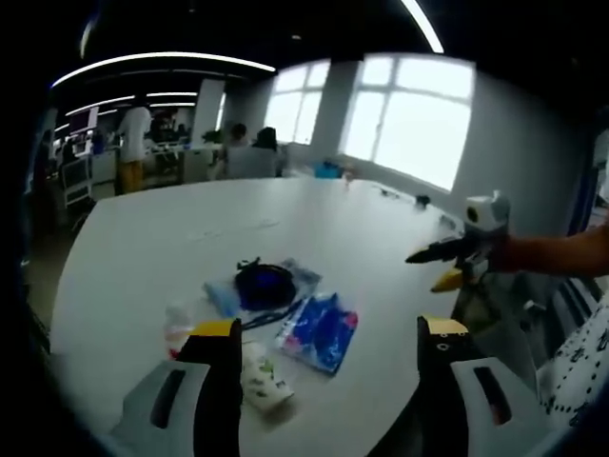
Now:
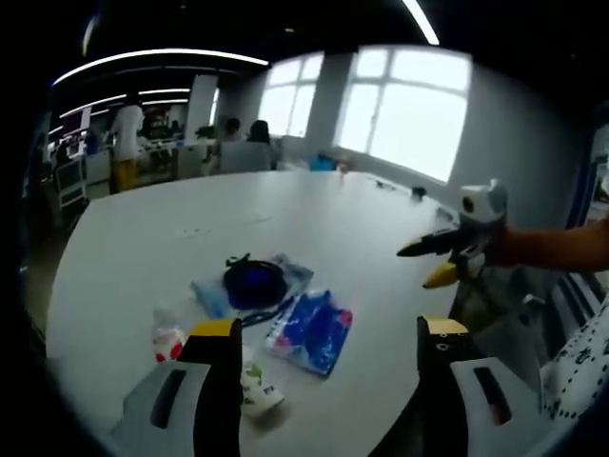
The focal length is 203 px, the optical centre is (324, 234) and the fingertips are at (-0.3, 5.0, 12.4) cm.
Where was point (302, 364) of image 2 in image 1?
[311, 362]
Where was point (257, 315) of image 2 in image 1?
[268, 316]
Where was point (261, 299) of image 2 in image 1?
[271, 300]
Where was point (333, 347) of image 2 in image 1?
[339, 347]
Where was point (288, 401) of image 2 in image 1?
[297, 396]
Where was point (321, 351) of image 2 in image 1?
[328, 350]
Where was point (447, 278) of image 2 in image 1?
[453, 283]
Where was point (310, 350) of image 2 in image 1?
[318, 349]
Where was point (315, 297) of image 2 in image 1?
[323, 300]
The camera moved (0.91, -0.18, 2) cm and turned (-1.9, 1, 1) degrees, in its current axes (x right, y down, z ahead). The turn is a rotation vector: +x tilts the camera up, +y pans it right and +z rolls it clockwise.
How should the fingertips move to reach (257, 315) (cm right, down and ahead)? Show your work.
Match in image 1: (268, 316)
Lens distortion: small
Corrected for the turn = (268, 316) rotated by (1.9, -1, -1) degrees = (266, 310)
Shift in x = 266 - 257 = 9 px, too small to triangulate
Depth by eye ≈ 29.5 cm
Right of the camera ≈ -10.8 cm
Down from the camera ≈ 13.0 cm
From the fingertips = (right, down, depth) - fingertips = (-10.8, 13.0, 29.5) - (-0.3, 5.0, 12.4) = (-10.5, 8.0, 17.1) cm
Between the fingers? no
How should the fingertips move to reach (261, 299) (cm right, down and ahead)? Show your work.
Match in image 1: (271, 300)
Lens distortion: small
Corrected for the turn = (271, 300) rotated by (1.9, -1, -1) degrees = (269, 294)
Shift in x = 269 - 261 = 8 px, too small to triangulate
Depth by eye ≈ 32.2 cm
Right of the camera ≈ -10.8 cm
Down from the camera ≈ 11.0 cm
From the fingertips = (right, down, depth) - fingertips = (-10.8, 11.0, 32.2) - (-0.3, 5.0, 12.4) = (-10.5, 6.0, 19.8) cm
Between the fingers? no
